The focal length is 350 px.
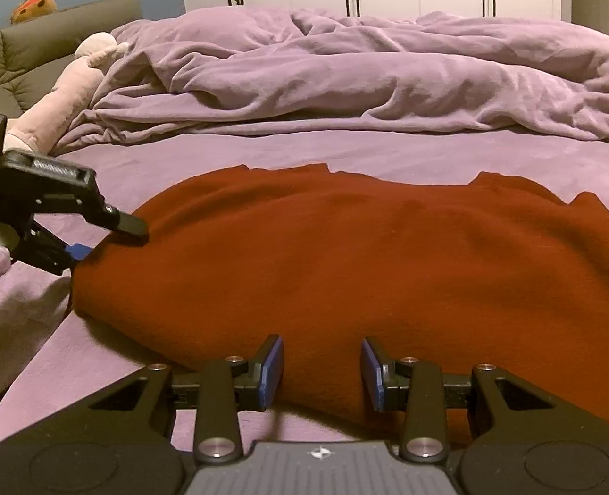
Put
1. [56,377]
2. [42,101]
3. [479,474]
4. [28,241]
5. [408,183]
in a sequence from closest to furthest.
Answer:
[479,474]
[56,377]
[28,241]
[408,183]
[42,101]

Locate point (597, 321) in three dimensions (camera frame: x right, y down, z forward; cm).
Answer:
(17.5, 4.2, 15.3)

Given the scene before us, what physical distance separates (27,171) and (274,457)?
243 millimetres

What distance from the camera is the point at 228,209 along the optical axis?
0.302m

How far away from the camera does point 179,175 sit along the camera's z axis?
1.519ft

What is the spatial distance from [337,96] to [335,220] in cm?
32.8

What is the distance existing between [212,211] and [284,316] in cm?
15.0

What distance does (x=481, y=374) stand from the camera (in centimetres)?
8.1

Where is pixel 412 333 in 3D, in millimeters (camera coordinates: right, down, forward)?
(54, 43, 167)

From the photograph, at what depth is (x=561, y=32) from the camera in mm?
432

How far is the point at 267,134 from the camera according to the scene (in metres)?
0.555

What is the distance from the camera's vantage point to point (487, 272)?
0.653 ft

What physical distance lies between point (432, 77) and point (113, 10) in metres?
1.665

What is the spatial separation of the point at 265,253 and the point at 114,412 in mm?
176

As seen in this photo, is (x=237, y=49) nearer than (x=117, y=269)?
No

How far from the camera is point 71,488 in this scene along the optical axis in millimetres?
37

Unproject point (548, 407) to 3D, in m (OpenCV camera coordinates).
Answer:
(0.056, 0.036, 0.060)

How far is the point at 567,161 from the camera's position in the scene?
353mm

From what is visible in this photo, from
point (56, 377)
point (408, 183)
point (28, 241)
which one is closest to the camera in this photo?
point (56, 377)

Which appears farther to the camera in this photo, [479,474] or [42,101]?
[42,101]

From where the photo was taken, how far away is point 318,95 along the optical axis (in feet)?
1.692

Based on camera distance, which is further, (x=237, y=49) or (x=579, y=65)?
(x=237, y=49)

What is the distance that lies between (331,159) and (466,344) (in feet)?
1.024
